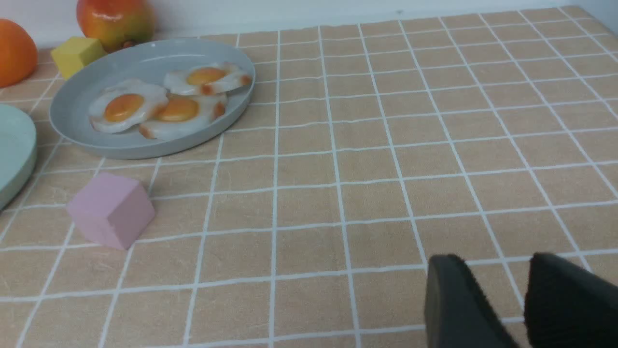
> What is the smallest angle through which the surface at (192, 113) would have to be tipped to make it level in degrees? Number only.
12
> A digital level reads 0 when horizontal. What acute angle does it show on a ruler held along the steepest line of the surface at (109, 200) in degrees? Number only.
1
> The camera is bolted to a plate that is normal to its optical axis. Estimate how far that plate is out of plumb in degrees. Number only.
43
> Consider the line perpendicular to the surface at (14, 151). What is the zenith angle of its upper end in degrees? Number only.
9
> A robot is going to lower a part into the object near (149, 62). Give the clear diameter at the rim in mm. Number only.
175
